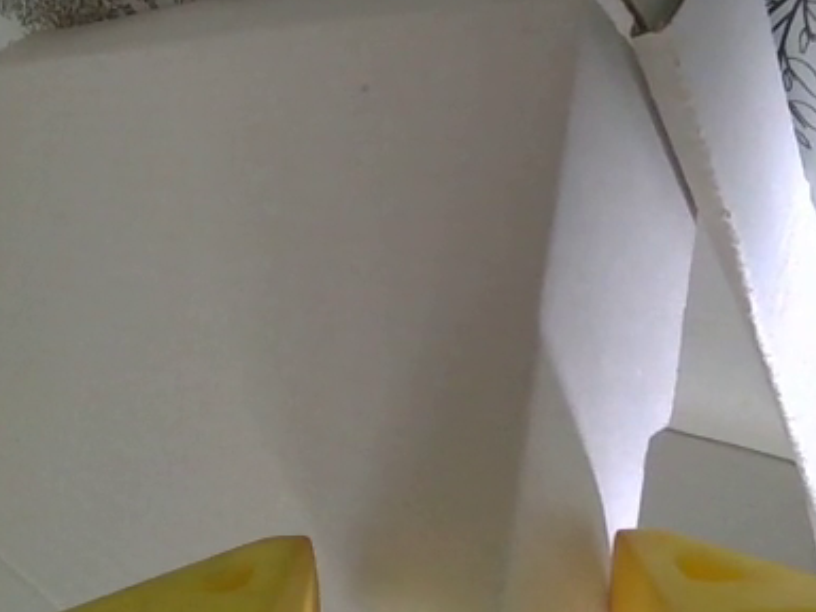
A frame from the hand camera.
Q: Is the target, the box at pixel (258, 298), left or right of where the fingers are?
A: Aligning the TCP with the box at pixel (258, 298) requires a shift to the left.
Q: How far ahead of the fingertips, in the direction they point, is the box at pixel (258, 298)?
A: Measured along the approach axis, the fingertips are short of the box at pixel (258, 298) by 43 mm.
